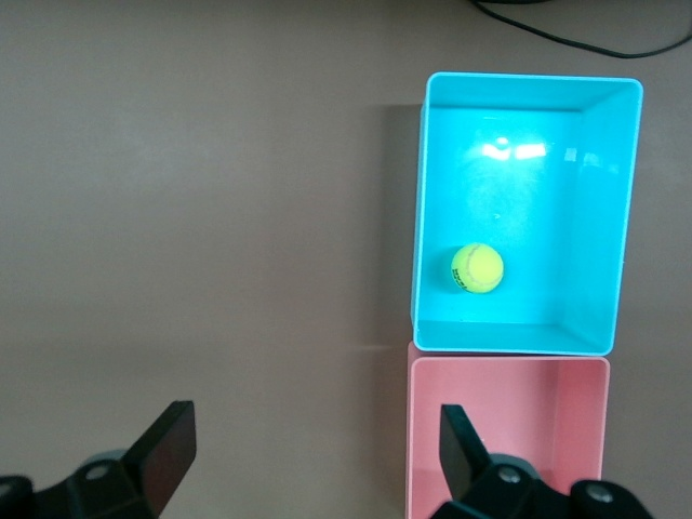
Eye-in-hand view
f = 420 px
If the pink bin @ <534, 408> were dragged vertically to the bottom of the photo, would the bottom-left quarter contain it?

no

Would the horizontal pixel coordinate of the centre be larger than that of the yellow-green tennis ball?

no

